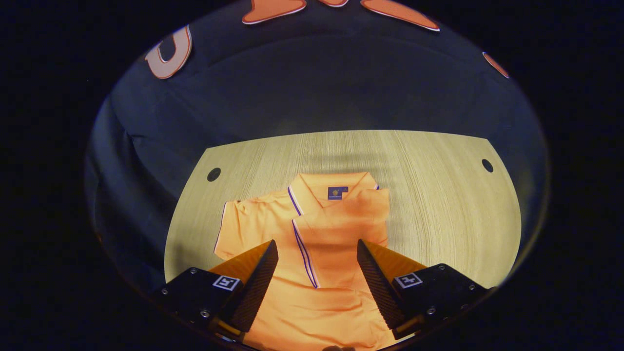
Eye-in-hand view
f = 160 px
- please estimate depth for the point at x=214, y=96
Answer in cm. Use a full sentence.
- The distance from the camera to the point at x=214, y=96 is 28.8 cm.
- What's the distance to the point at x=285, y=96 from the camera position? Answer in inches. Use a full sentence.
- Measured from the camera, the point at x=285, y=96 is 12.3 in away.
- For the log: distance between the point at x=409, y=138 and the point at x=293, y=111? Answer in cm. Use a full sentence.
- distance from the point at x=409, y=138 to the point at x=293, y=111 is roughly 32.4 cm
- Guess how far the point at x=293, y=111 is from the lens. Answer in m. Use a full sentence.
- Measured from the camera, the point at x=293, y=111 is 0.361 m away.
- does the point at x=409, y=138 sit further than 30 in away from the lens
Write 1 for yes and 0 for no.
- 0
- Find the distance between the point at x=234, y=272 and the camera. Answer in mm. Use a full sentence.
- Measured from the camera, the point at x=234, y=272 is 83 mm away.
